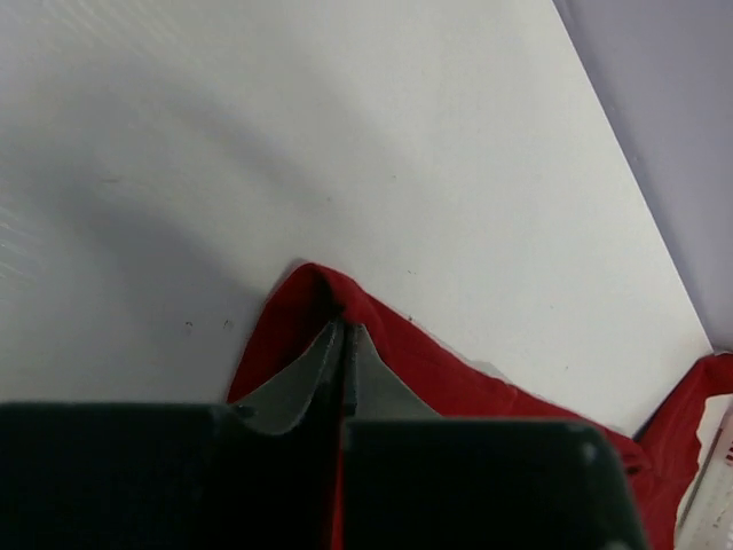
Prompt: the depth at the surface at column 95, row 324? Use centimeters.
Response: Somewhere near 12.4 centimeters.

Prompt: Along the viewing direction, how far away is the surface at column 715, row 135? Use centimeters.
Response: Maybe 23.9 centimeters.

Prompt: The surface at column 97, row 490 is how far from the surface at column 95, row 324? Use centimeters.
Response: ~11.0 centimeters

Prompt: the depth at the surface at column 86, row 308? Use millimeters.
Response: It's 122 millimeters away.

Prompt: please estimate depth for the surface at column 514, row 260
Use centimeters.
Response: The surface at column 514, row 260 sits about 23.3 centimeters away.

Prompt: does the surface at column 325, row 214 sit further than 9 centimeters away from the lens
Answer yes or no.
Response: yes

